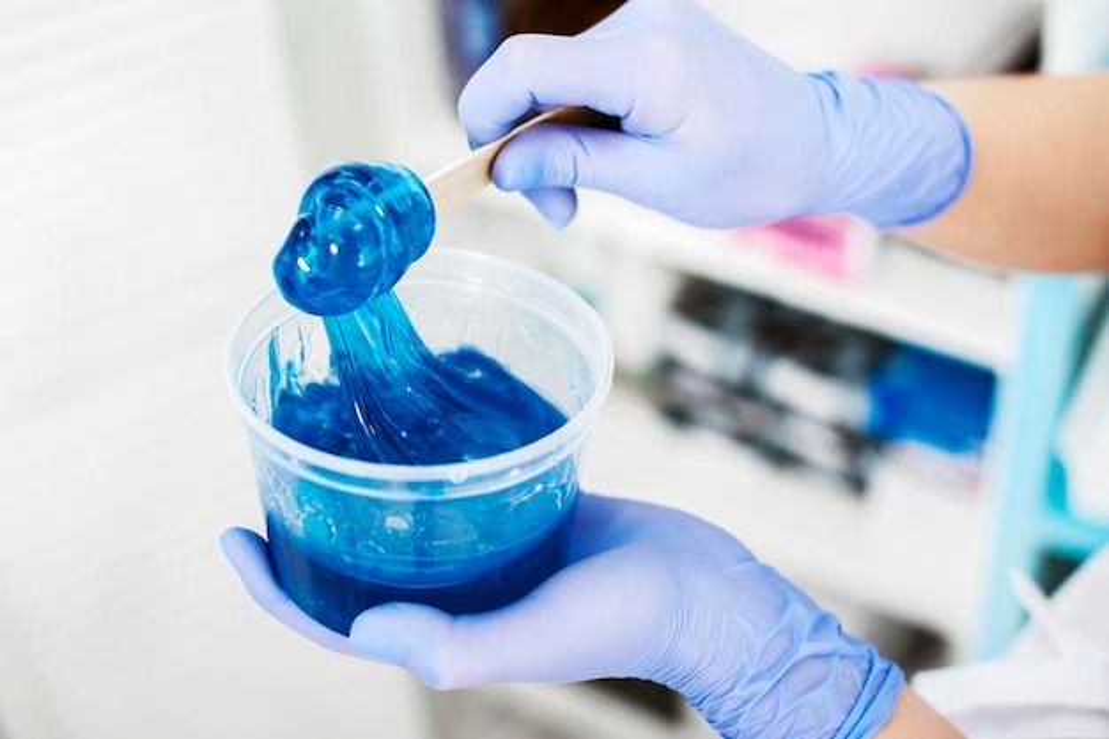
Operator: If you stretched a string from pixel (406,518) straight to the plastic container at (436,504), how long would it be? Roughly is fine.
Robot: Approximately 10 mm.
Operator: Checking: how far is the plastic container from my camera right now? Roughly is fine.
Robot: Approximately 522 mm.
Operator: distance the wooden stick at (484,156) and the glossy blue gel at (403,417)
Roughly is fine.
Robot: Approximately 88 mm.
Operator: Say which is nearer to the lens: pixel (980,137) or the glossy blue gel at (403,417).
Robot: The glossy blue gel at (403,417).
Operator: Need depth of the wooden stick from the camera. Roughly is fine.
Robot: Approximately 581 mm.
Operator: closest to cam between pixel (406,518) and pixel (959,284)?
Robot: Pixel (406,518).
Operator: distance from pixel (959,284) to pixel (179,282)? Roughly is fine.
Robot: Approximately 364 mm.
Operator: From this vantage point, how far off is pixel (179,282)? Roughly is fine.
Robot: Approximately 858 mm.
